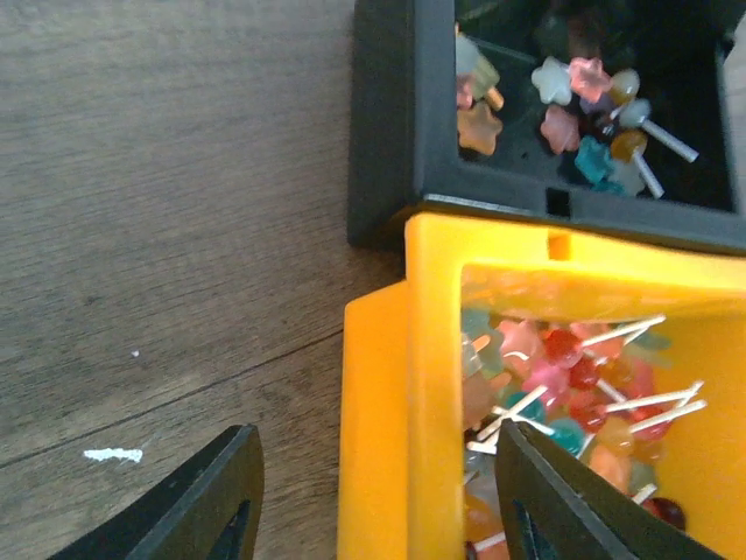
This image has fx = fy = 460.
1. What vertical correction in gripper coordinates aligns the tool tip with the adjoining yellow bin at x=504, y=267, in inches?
1.3 in up
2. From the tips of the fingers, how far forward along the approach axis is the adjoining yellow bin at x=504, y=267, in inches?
0.8 in
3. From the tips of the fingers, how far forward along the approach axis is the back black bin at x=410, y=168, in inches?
0.9 in
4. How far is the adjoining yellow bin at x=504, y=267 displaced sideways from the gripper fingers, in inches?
1.1 in right
